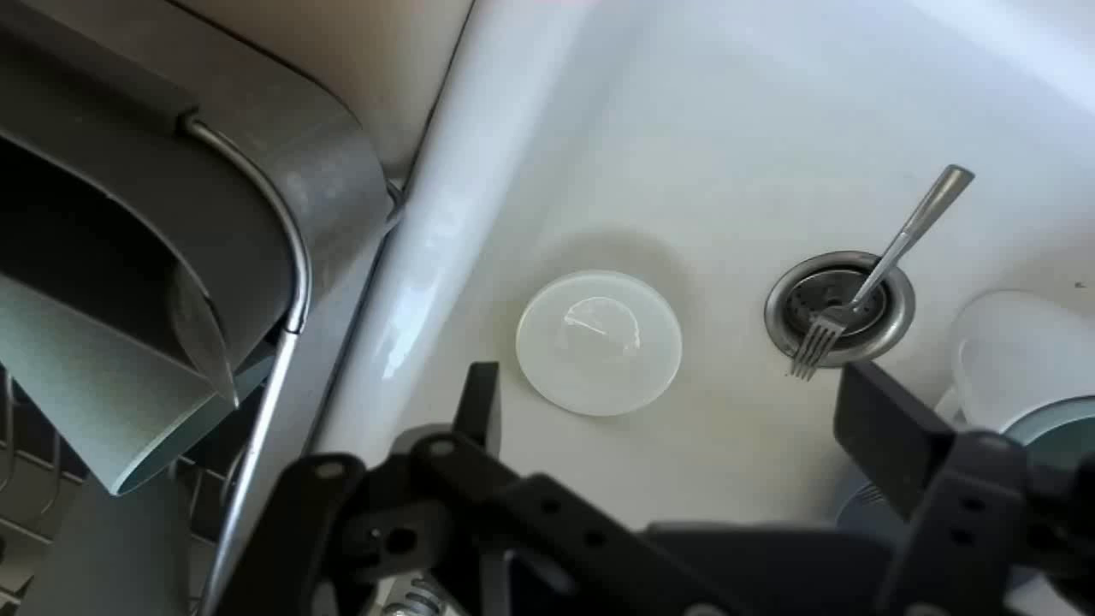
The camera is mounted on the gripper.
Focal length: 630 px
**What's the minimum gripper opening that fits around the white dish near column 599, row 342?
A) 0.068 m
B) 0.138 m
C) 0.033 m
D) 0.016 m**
B) 0.138 m

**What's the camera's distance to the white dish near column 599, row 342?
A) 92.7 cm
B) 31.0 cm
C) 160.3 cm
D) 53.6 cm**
D) 53.6 cm

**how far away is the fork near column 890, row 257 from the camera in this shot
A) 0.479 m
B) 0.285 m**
A) 0.479 m

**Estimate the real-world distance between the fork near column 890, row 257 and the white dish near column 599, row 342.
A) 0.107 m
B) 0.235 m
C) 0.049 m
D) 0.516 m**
B) 0.235 m

